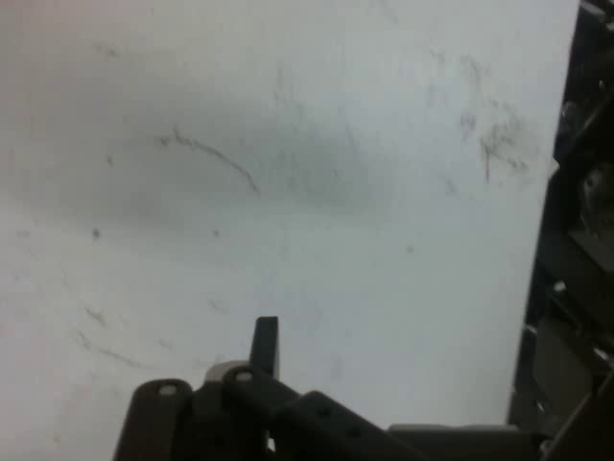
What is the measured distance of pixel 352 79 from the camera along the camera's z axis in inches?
12.11

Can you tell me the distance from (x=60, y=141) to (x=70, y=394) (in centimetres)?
11.9

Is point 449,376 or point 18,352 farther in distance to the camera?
point 449,376

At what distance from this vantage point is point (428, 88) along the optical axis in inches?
12.46

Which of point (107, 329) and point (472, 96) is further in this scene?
point (472, 96)

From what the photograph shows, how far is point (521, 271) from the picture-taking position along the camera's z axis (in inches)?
12.84

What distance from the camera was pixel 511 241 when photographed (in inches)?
12.81

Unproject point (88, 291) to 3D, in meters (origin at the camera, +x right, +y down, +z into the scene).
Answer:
(-0.104, 0.029, 0.278)

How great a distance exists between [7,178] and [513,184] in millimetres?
260

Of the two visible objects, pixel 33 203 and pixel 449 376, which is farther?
pixel 449 376

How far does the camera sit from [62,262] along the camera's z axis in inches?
10.86

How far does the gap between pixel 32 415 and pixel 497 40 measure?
30.7 cm

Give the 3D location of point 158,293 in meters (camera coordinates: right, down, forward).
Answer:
(-0.073, 0.031, 0.285)

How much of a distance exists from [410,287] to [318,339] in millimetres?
57

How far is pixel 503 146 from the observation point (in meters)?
0.325

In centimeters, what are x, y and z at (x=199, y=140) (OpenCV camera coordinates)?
(-5.4, -4.4, 29.0)

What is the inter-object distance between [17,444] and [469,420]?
227 millimetres

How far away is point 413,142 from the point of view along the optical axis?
314 millimetres

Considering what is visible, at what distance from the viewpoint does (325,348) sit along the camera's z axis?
11.87 inches

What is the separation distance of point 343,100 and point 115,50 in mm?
116

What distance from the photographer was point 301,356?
299 mm
